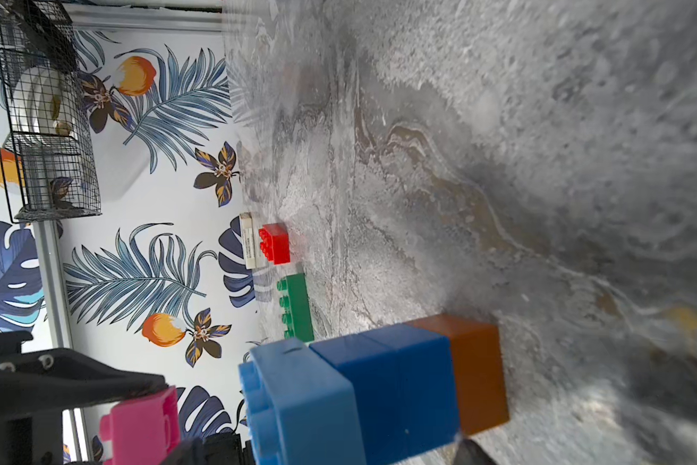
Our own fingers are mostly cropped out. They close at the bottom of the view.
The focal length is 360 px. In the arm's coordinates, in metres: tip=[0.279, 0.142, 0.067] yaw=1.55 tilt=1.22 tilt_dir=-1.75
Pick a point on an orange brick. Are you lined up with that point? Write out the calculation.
Orange brick: at (477, 373)
Going straight down, the gripper lands at: (433, 430)
Offset right in the picture ~ -0.008 m (as if seen from straight overhead; perspective puts the point's pixel right of the landing spot)
Offset up in the picture ~ 0.008 m
Picture right, in the arm's axes = (cos(yaw), sin(yaw)) = (cos(1.55), sin(1.55)) = (0.021, 1.000)
Picture up, in the arm's axes = (-sin(yaw), cos(yaw)) = (-1.000, 0.021)
Move = offset right * picture right + offset up * picture up = -0.008 * (0.021, 1.000) + 0.008 * (-1.000, 0.021) = (-0.008, -0.008) m
Target = tip + move = (0.279, 0.142) + (-0.008, -0.008) = (0.271, 0.134) m
Distance to move = sqrt((-0.008)**2 + (-0.008)**2) = 0.011 m
Lined up (within 0.02 m)? 0.011 < 0.02, so yes
